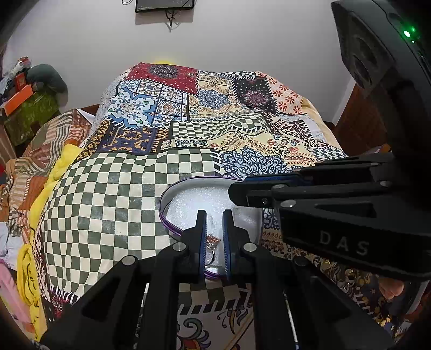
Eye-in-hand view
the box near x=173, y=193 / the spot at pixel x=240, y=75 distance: 614 mm
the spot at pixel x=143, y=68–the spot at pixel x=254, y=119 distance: 449 mm
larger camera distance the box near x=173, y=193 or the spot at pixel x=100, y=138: The spot at pixel x=100, y=138
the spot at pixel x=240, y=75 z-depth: 586 mm
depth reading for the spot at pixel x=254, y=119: 322 mm
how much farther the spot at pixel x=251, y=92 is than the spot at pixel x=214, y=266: 441 mm
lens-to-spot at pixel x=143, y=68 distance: 458 mm
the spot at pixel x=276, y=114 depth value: 519 mm
